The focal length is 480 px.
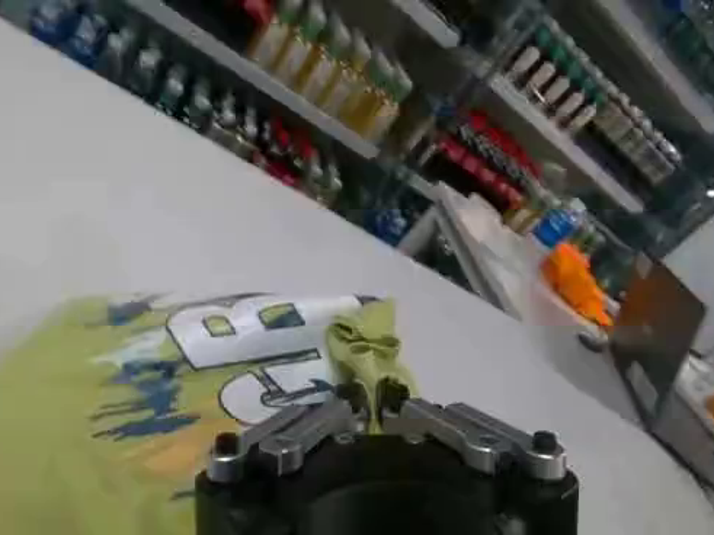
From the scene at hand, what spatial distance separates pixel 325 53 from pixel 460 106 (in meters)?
0.369

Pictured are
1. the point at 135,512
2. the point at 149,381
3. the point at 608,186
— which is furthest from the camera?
the point at 608,186

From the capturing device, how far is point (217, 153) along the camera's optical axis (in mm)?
549

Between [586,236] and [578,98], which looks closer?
[578,98]

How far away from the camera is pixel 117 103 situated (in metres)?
0.486

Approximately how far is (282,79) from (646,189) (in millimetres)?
1339

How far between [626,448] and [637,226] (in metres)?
1.256

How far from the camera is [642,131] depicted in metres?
1.576

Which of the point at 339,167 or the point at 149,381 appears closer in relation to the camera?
the point at 149,381

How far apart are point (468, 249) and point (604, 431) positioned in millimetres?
511

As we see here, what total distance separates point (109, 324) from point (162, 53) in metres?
1.181

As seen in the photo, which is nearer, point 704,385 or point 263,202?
point 263,202

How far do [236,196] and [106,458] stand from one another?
325 mm

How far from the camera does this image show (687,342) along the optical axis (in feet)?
2.683

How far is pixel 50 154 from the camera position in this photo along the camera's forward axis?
36.8 cm

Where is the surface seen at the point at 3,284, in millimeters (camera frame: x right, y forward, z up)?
(-200, 262, -9)

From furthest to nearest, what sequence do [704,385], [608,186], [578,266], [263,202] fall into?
[608,186] > [704,385] > [578,266] > [263,202]

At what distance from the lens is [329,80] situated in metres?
1.253

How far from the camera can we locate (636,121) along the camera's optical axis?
61.13 inches

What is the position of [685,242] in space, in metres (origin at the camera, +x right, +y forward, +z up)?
(1.729, 2.569, 0.133)

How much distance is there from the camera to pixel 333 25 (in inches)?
47.77

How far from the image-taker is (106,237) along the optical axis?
342mm

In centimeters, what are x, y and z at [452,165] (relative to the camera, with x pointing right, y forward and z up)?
(29.2, 148.7, 31.4)
